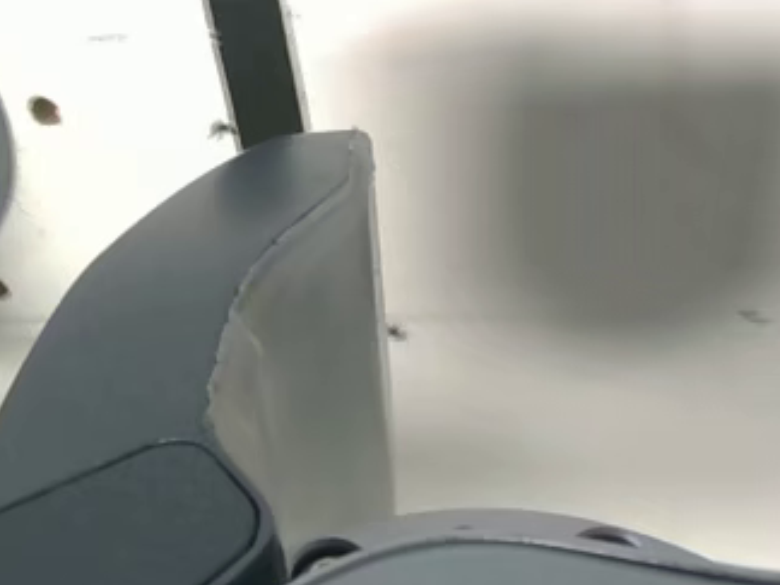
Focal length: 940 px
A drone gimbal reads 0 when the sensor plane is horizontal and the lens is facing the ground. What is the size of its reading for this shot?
about 38 degrees
